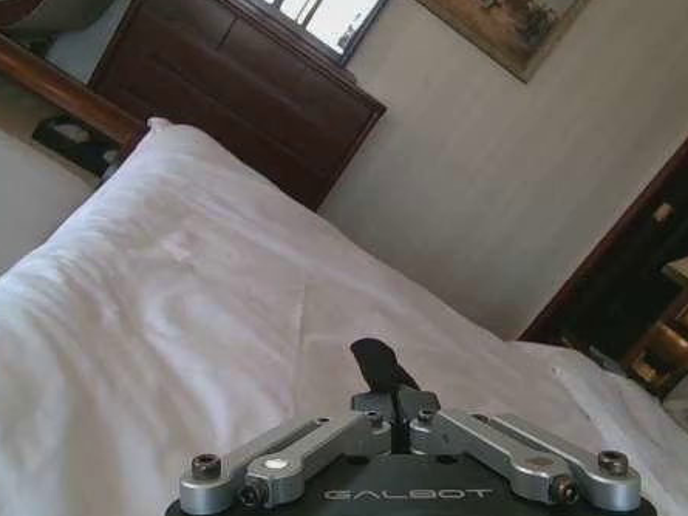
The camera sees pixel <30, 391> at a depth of 18 in.
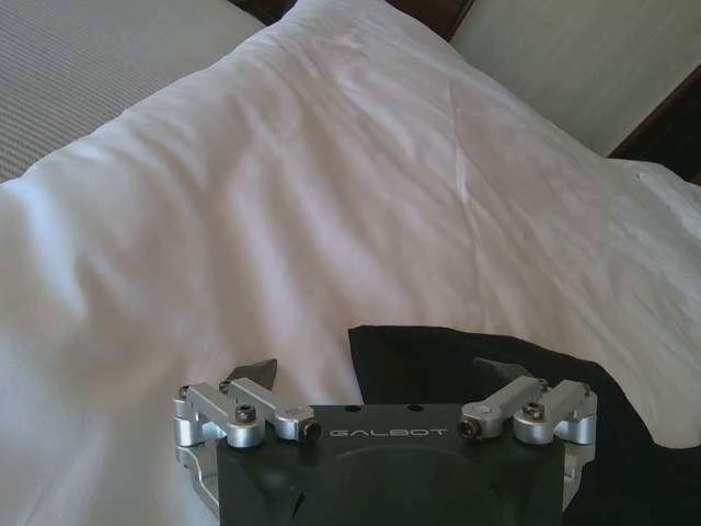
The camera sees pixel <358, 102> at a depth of 22 in.
